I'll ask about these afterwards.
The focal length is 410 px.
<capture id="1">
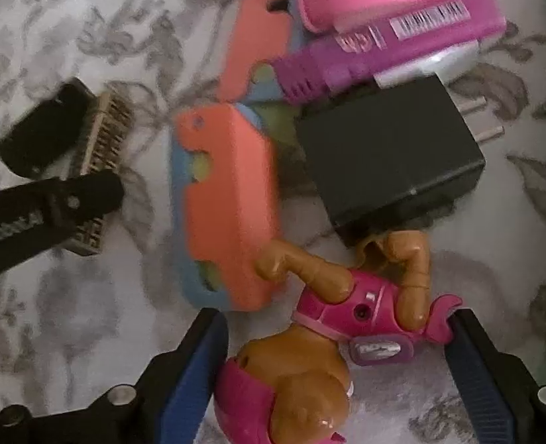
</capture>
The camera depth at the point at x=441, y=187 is 11.4 cm.
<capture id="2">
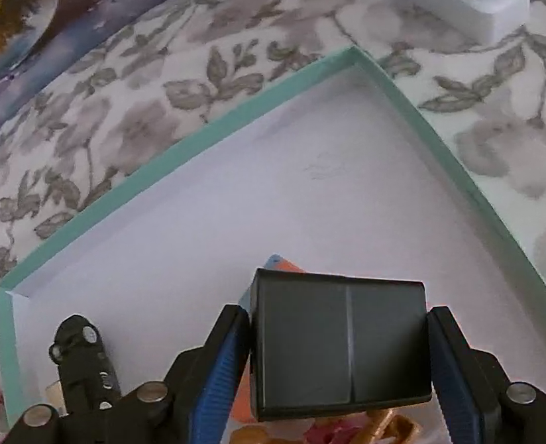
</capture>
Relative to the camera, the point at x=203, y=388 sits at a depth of 8.2 cm.
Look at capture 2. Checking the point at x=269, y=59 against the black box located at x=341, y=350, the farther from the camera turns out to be the point at x=269, y=59.
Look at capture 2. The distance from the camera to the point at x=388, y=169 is 19.8 cm.
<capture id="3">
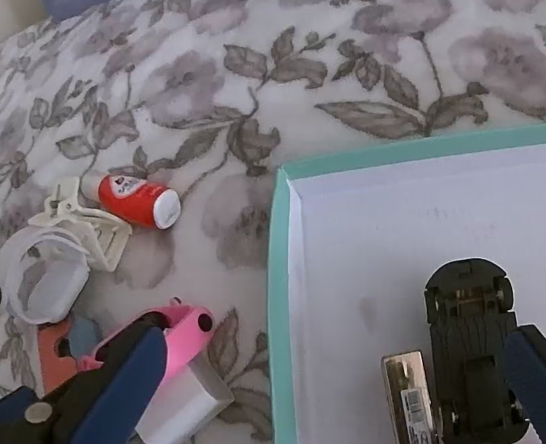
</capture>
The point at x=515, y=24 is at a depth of 21.1 cm.
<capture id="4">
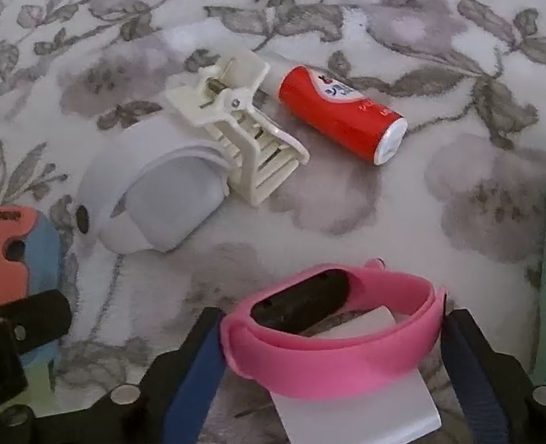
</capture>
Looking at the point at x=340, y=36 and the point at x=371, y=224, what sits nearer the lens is the point at x=371, y=224.
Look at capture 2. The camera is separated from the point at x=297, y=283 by 11.1 cm.
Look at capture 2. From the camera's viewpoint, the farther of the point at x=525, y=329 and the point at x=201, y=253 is the point at x=201, y=253.
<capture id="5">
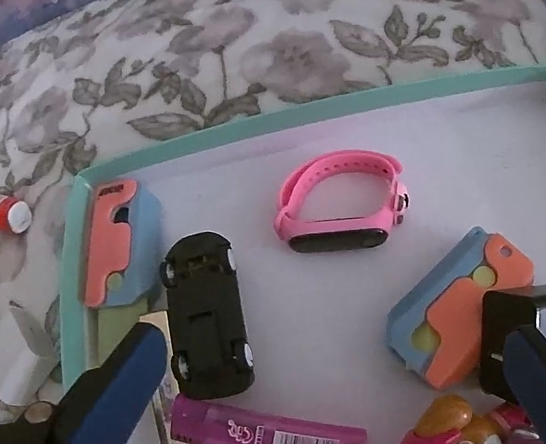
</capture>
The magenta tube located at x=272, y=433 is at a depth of 15.0 cm.
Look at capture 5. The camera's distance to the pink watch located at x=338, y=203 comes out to 20.7 cm.
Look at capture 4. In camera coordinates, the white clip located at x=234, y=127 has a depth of 13.8 cm.
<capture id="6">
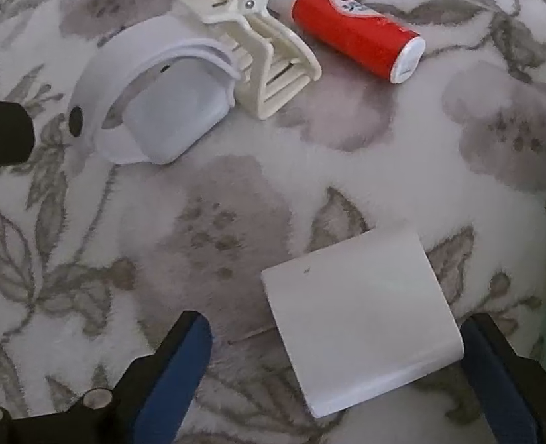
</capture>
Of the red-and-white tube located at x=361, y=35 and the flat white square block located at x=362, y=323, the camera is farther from the red-and-white tube.
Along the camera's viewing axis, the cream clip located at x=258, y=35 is 12.3 cm out.
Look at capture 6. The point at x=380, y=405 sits 11.2 cm from the camera.
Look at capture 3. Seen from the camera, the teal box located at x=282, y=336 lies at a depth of 16.0 cm.
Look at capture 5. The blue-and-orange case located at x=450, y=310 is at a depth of 15.3 cm.
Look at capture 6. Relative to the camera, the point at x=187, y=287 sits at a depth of 13.3 cm.
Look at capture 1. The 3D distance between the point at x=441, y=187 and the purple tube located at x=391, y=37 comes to 5.2 cm.
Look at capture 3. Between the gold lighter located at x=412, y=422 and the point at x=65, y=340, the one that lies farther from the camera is the point at x=65, y=340.
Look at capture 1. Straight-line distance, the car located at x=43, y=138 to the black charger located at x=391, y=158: 19.1 cm.
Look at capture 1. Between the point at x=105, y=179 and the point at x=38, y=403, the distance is 12.9 cm.
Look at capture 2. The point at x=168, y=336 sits 21.0 cm from the camera.
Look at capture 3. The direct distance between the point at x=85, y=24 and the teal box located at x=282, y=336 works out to 39.1 cm.
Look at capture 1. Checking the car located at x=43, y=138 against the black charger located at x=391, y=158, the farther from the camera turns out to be the car.
